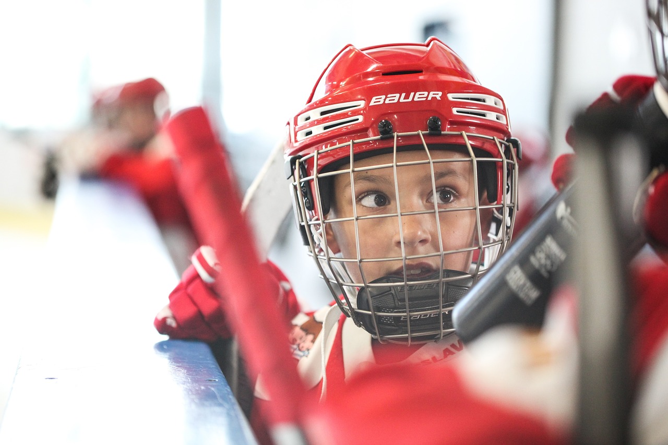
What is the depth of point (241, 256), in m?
1.017
